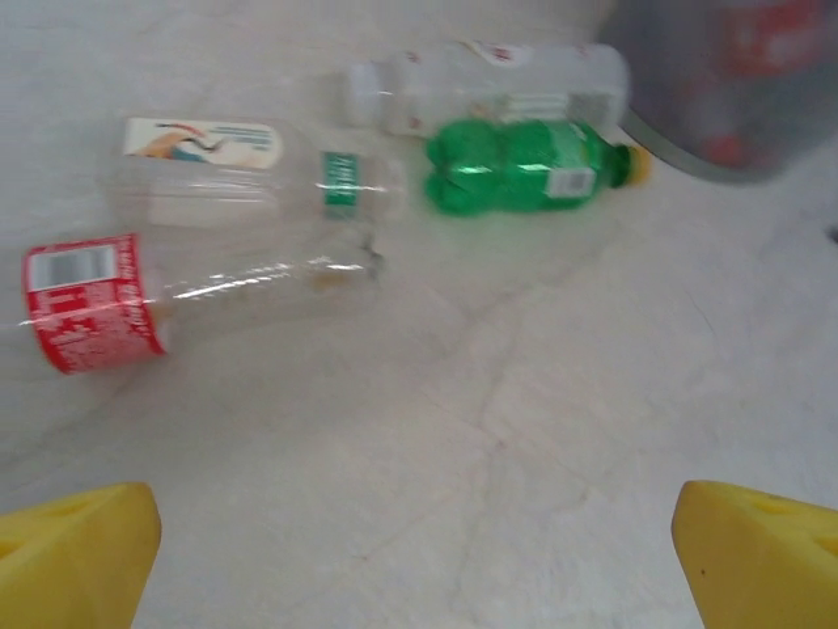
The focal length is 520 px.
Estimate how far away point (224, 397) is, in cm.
27.3
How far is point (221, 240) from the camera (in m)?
0.284
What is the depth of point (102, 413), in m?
0.258
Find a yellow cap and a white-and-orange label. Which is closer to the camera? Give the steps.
Yellow cap: pixel (639, 165), depth ≈ 36.0 cm
White-and-orange label: pixel (203, 144), depth ≈ 26.9 cm
Depths: 26.9 < 36.0
Closer to the camera: white-and-orange label
